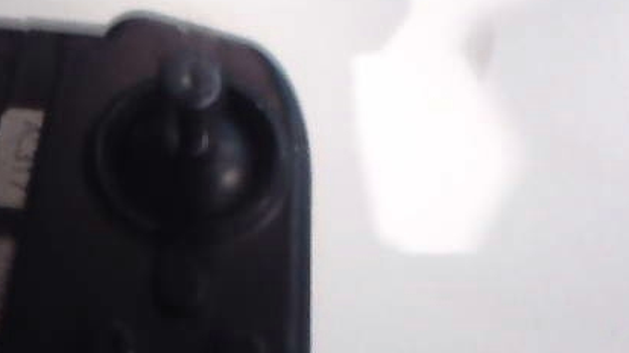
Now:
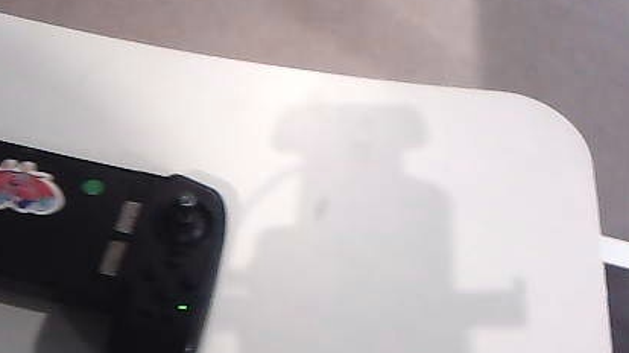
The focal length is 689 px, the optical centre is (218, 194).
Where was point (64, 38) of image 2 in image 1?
out of view
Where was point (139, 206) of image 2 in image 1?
[36, 120]
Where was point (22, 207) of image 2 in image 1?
out of view
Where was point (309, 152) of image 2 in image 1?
out of view
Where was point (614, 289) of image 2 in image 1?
out of view
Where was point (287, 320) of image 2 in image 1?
out of view
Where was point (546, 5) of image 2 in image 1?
out of view
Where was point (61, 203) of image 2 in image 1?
out of view
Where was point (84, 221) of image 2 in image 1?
out of view
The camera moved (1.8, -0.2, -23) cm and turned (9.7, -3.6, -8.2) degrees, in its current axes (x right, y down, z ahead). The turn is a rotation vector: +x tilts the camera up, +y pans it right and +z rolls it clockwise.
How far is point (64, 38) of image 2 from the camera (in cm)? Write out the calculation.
Same point in image 1: out of view, so can't triangulate
Depth by eye: about 47.0 cm
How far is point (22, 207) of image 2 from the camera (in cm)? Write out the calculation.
Same point in image 1: out of view, so can't triangulate
Depth by eye: about 35.3 cm
